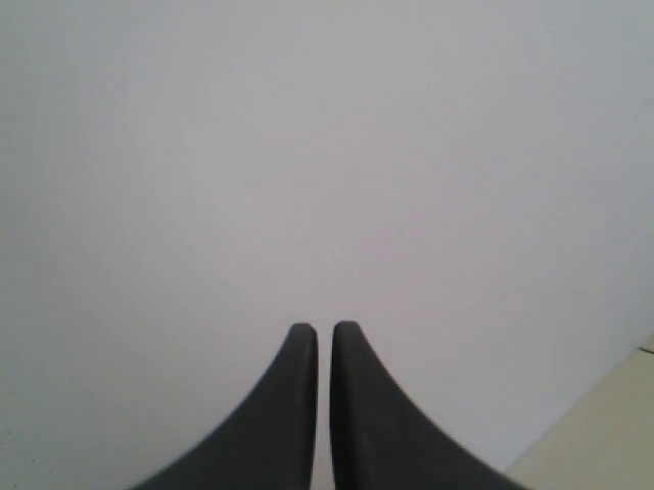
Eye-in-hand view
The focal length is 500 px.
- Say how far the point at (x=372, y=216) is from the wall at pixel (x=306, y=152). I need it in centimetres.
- roughly 11.0 cm
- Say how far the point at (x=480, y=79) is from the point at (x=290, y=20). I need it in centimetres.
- roughly 23.2 cm
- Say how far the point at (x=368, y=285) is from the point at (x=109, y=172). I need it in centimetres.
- roughly 31.4 cm
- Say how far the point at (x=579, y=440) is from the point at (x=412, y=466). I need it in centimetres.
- roughly 76.1 cm
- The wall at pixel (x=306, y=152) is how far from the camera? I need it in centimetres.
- Maybe 56.0 cm.
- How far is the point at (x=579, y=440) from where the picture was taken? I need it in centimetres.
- Approximately 69.3 cm.
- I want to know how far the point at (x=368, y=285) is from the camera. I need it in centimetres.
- Close to 60.9 cm.
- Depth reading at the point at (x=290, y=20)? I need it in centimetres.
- Somewhere near 53.0 cm.
